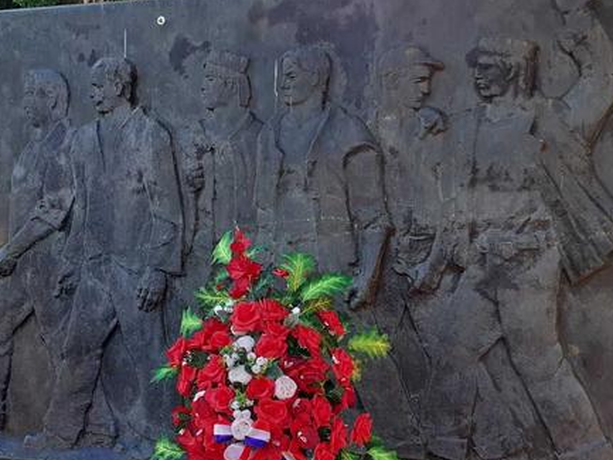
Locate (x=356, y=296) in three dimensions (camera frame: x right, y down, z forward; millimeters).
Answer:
(235, 319, 3891)

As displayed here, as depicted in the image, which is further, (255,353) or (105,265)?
(105,265)

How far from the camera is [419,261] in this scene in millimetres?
3886

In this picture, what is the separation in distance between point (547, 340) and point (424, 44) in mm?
1479

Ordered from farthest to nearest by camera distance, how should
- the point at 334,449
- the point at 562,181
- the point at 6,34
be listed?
the point at 6,34 > the point at 562,181 > the point at 334,449

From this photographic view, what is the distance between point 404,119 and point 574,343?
1.29 m

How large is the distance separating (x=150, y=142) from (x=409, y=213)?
1.40 meters

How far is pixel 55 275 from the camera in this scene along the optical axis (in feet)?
14.5

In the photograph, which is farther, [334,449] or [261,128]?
[261,128]

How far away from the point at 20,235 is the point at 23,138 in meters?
0.55

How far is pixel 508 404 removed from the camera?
3770 mm

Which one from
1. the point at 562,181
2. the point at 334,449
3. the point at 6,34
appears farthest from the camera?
the point at 6,34

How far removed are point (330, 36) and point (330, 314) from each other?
1649 mm

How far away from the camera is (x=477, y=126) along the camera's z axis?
3.80 meters

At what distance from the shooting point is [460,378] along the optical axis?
3.82 meters

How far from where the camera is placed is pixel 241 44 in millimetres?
4136

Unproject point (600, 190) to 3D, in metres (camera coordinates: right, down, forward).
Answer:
(1.30, -0.17, 3.67)

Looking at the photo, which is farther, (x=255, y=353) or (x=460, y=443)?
(x=460, y=443)

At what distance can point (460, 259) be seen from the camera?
12.6 ft

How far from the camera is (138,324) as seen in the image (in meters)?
4.24

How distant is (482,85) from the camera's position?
3.78m

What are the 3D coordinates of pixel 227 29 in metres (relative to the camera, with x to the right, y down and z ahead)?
(-0.41, -1.03, 4.17)

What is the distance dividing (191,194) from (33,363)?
1.35m
